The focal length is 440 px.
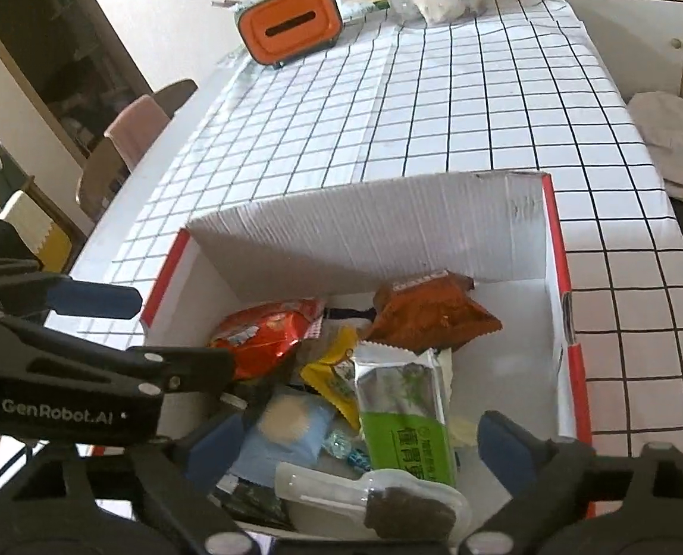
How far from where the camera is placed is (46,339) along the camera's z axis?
12.2cm

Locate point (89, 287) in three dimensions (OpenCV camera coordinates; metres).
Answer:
(-0.132, 0.003, 0.206)

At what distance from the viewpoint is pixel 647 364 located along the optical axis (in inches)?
9.94

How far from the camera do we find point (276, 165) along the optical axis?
569 millimetres

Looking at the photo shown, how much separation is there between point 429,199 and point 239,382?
0.19 meters

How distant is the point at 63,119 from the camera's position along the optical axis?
3031mm

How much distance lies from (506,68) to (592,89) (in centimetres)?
13.6

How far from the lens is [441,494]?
0.729 feet

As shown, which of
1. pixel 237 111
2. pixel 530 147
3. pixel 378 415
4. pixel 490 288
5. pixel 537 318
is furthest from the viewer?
pixel 237 111

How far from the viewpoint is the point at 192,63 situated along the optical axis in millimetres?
1301

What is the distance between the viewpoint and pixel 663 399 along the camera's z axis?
233 millimetres

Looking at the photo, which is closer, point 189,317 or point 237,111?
point 189,317

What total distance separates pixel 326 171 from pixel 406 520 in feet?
1.32

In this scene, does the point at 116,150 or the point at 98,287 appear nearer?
the point at 98,287

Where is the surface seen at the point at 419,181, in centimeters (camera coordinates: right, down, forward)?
(5.1, -6.3, 28.3)

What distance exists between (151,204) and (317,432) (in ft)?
1.64

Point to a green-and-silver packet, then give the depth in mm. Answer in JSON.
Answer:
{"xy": [406, 415], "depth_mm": 230}

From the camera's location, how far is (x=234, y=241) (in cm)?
35.8
